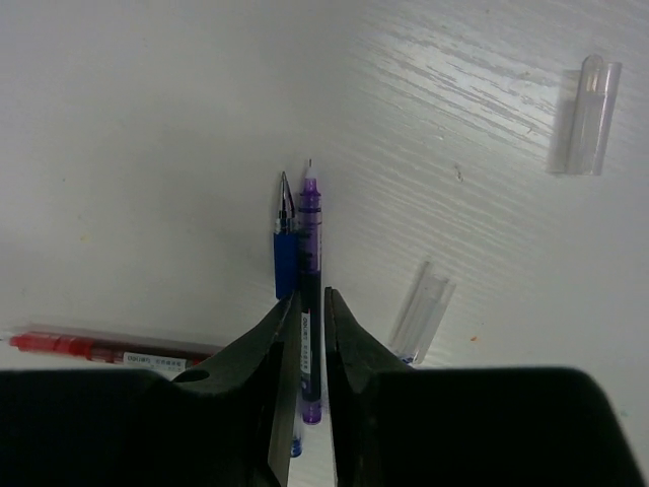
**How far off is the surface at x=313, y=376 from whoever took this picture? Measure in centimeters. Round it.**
18 cm

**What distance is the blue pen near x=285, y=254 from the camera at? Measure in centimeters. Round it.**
17 cm

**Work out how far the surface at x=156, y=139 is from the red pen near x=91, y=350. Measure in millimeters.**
103 mm

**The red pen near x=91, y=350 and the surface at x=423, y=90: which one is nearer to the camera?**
the surface at x=423, y=90

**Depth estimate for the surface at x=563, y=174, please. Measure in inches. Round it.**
6 in

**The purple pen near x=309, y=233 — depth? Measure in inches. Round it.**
7 in

